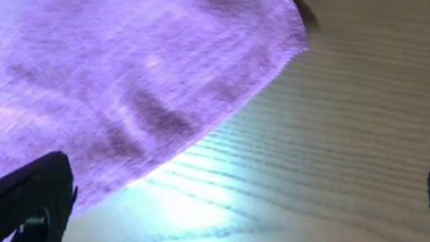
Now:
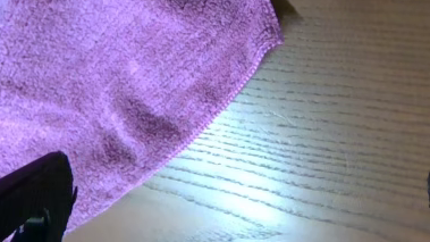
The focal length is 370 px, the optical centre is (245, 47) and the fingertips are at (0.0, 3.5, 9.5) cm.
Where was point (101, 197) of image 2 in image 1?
[101, 189]
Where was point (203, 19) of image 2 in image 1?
[235, 21]
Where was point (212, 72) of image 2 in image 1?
[230, 71]
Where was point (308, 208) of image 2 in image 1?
[306, 205]
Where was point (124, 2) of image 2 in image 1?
out of view
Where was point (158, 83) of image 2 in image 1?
[176, 78]
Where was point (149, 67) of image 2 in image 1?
[170, 62]
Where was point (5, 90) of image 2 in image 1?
[13, 74]
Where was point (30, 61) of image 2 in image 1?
[46, 47]
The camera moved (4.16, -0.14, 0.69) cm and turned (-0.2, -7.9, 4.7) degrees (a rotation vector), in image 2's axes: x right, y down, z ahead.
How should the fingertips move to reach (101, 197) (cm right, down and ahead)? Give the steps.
Same point in image 1: (101, 189)
Lens distortion: small
With the camera's turn undone = (101, 189) rotated by (0.2, 7.9, -4.7) degrees = (169, 191)
Disparity in x = 169 - 101 = 68 px
Pixels from centre = 169 - 245 = -76 px
Depth = (focal length × move right - pixels from centre × move ahead) / disparity = (370 × 4.16 - (-76) × 0.69) / 68 = (1539.2 - (-52.44)) / 68 = 1591.64 / 68 = 23.4 cm
Right of the camera = (x - centre x) × depth / focal length = (101 - 245) × 23.4 / 370 = -9.1 cm
Down from the camera = (y - centre y) × depth / focal length = (197 - 47) × 23.4 / 370 = 9.5 cm
From the fingertips = (right, down, depth) - fingertips = (-9.1, 9.5, 23.4) - (0.0, 3.5, 9.5) = (-9.1, 6.0, 13.9) cm
If I closed now, would that point be between the fingertips? no
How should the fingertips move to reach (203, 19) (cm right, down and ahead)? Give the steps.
Same point in image 1: (235, 21)
Lens distortion: small
With the camera's turn undone = (235, 21) rotated by (0.2, 7.9, -4.7) degrees = (284, 18)
Disparity in x = 284 - 203 = 81 px
Pixels from centre = 284 - 245 = 39 px
Depth = (focal length × move right - pixels from centre × move ahead) / disparity = (370 × 4.16 - 39 × 0.69) / 81 = (1539.2 - 26.91) / 81 = 1512.29 / 81 = 18.7 cm
Right of the camera = (x - centre x) × depth / focal length = (203 - 245) × 18.7 / 370 = -2.1 cm
Down from the camera = (y - centre y) × depth / focal length = (19 - 47) × 18.7 / 370 = -1.4 cm
From the fingertips = (right, down, depth) - fingertips = (-2.1, -1.4, 18.7) - (0.0, 3.5, 9.5) = (-2.1, -4.9, 9.2) cm
If I closed now, would that point be between the fingertips? no
